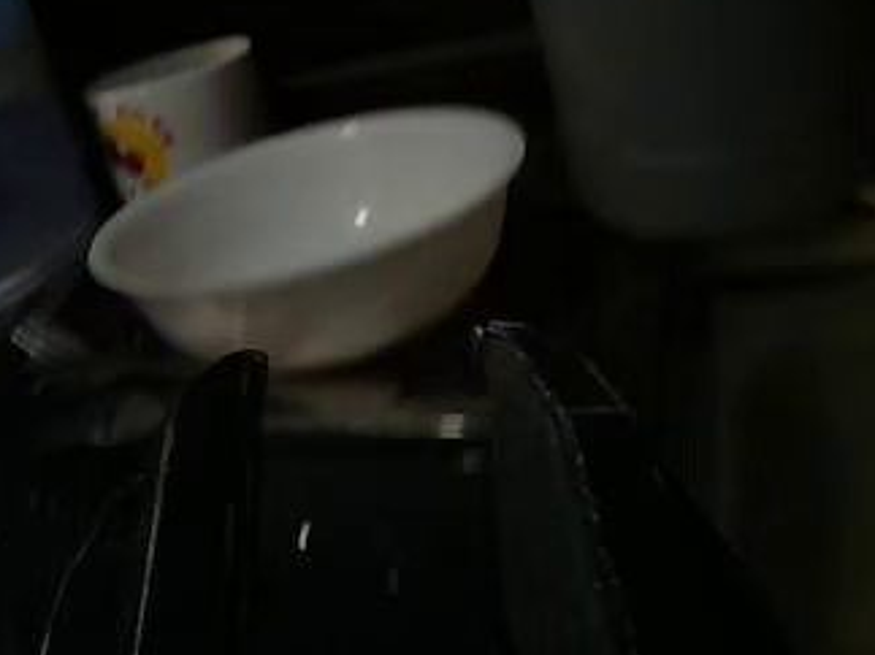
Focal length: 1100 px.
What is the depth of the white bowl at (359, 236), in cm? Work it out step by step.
Actual span ≈ 12.7 cm
Opposite edges: (131, 297), (503, 198)
Span in pixels = √((503 − 131)² + (297 − 198)²) = 385 px
Depth = focal length × actual span / span in pixels = 1100 × 12.7 / 385 = 36.3 cm
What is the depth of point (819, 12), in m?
0.356
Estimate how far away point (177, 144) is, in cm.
50.7
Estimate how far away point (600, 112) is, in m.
0.389
